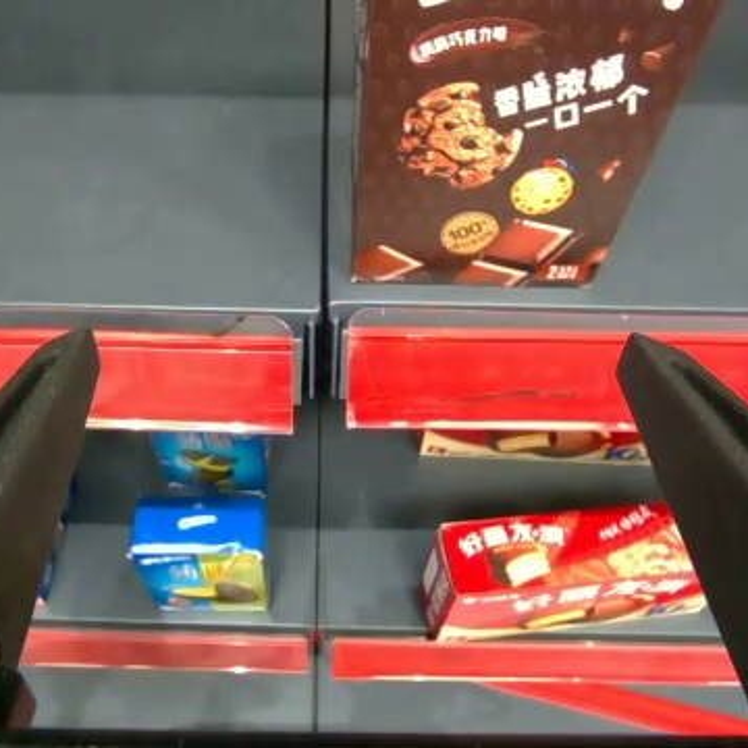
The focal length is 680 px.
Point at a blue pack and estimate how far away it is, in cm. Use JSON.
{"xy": [200, 537], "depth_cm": 49.9}
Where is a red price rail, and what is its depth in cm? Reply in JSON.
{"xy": [449, 370], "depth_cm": 25.1}
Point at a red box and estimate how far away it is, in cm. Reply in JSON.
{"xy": [532, 572], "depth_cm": 49.8}
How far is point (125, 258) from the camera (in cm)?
26.6
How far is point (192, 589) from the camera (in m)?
0.550
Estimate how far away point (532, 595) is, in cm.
49.9
